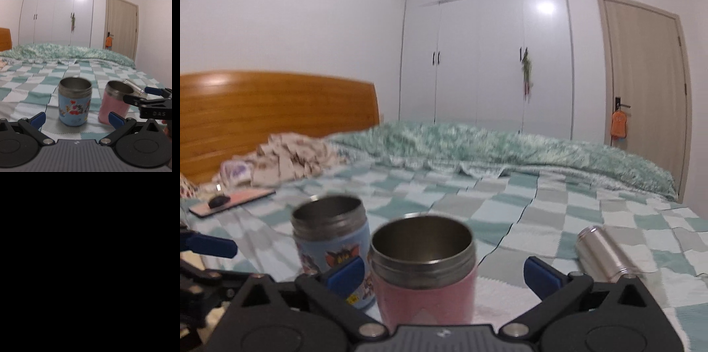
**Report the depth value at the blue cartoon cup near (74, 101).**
Maybe 207 millimetres.

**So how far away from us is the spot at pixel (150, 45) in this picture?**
I'd estimate 1739 millimetres.

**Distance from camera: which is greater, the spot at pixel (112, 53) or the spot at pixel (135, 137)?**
The spot at pixel (112, 53), by depth.

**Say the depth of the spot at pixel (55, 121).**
Around 252 millimetres.

